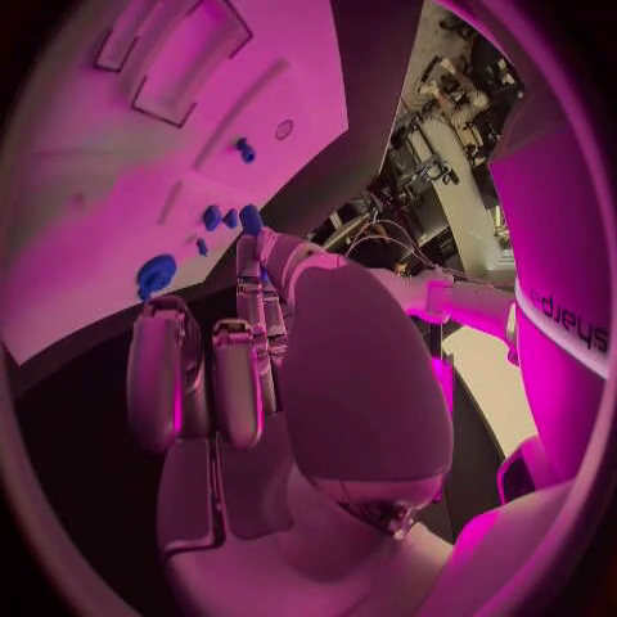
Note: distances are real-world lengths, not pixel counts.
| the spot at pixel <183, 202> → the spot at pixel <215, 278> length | 12.1 in |
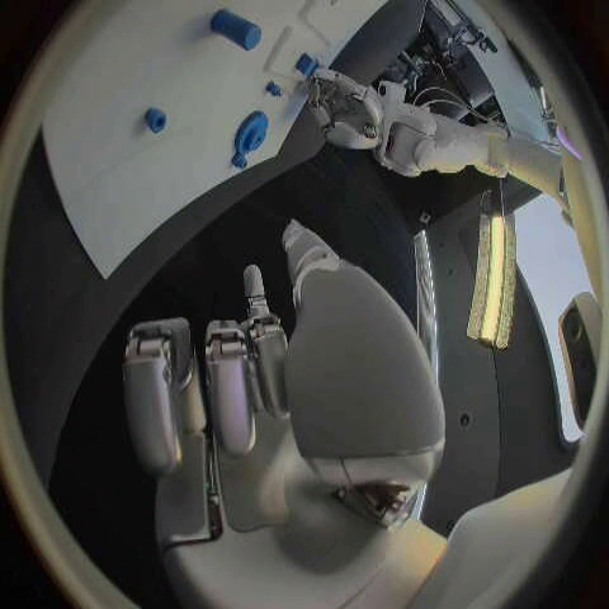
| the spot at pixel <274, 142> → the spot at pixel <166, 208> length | 9.9 in |
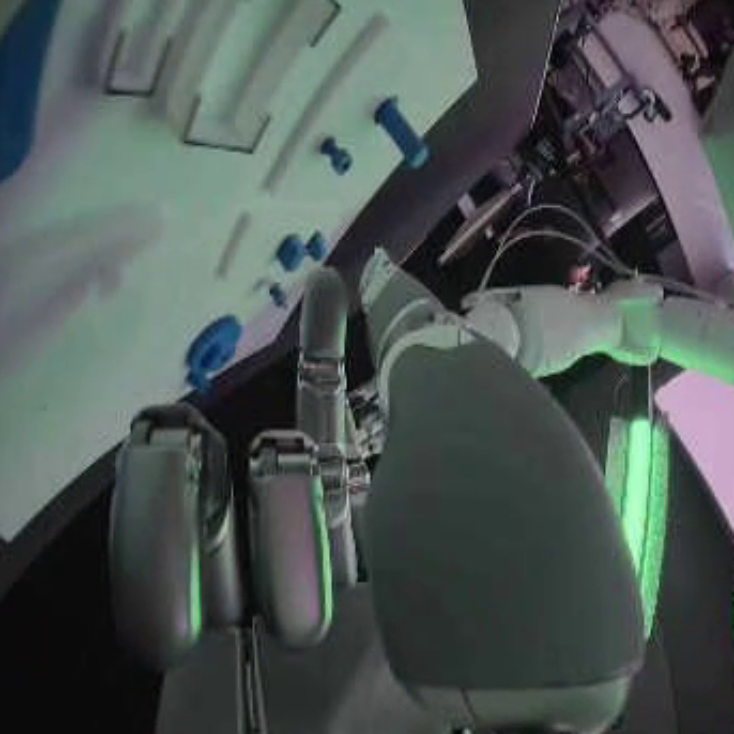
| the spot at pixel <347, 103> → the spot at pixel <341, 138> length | 1.0 in |
